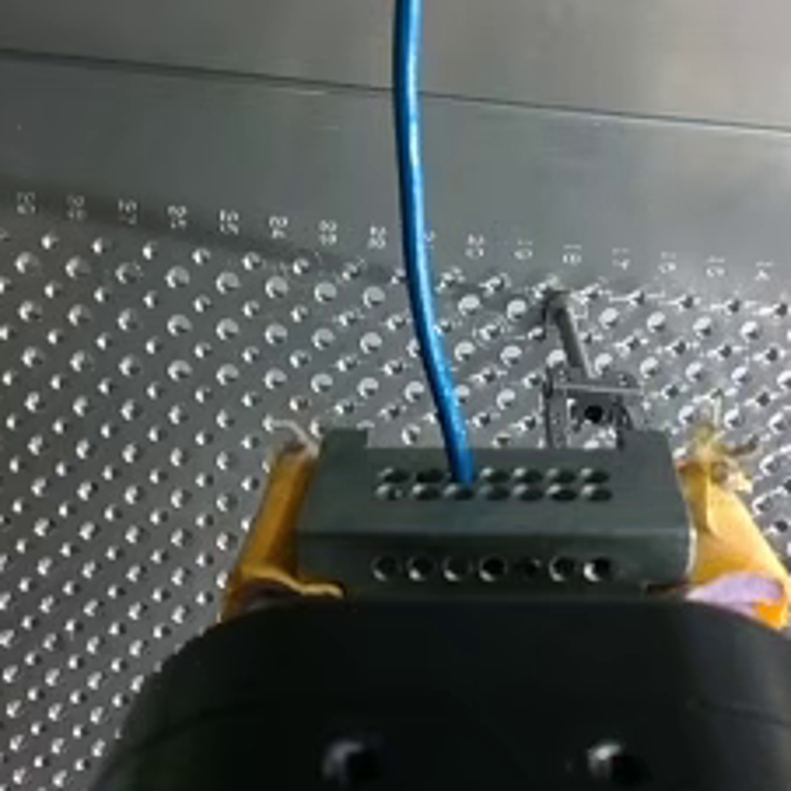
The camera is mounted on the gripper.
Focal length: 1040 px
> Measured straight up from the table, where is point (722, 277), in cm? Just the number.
0.0
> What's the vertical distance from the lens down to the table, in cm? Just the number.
42.6
